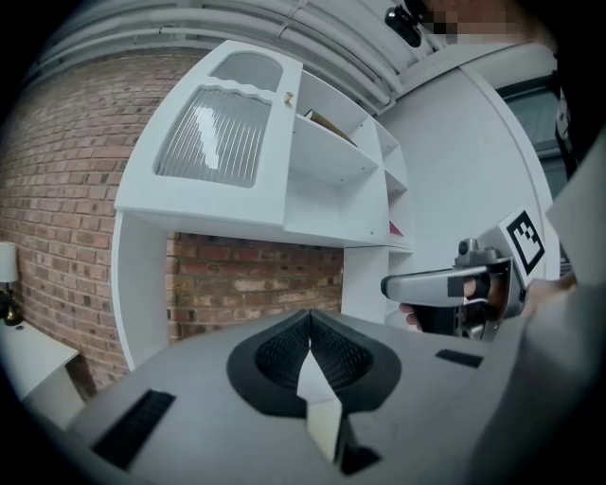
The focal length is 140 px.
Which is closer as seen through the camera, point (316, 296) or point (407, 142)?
point (316, 296)

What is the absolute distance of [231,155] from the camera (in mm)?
227

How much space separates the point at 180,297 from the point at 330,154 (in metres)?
0.736

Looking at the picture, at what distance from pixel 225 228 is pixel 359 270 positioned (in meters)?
0.514

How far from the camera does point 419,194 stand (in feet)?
2.605

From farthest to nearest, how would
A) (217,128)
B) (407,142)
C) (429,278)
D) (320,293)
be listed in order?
1. (407,142)
2. (320,293)
3. (217,128)
4. (429,278)

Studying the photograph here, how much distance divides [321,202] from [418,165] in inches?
32.96

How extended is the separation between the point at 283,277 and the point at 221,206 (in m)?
0.436

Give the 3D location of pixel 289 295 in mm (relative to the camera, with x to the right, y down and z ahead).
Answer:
(-70, 233, 593)

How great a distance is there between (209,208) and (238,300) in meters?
0.413

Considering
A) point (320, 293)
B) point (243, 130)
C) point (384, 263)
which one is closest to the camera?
point (243, 130)

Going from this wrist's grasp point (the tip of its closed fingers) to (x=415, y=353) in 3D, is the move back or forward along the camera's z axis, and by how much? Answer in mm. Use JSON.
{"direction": "back", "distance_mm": 68}

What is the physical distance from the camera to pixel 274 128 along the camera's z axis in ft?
0.838

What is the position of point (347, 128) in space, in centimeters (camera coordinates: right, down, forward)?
(22.3, -59.3, 61.9)

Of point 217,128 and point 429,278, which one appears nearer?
point 429,278

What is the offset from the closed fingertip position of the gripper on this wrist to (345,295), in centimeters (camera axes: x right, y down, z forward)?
(17.7, 19.8, 52.1)

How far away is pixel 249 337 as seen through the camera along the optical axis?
0.064 meters

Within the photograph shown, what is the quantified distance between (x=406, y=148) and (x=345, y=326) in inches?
52.96

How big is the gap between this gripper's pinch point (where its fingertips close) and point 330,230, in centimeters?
24.7

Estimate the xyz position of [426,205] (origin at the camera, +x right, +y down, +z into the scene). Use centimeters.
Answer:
(79.3, -23.8, 75.8)

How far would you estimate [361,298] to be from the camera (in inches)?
21.56

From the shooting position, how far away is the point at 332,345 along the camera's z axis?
0.251 ft

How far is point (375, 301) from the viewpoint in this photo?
48.9 centimetres

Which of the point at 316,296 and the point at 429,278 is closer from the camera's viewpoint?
the point at 429,278

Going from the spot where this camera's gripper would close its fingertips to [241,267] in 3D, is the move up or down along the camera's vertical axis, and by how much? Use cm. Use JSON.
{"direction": "down", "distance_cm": 4.5}

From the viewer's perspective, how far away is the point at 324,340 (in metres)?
0.087

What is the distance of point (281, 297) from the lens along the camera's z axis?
57.6 centimetres
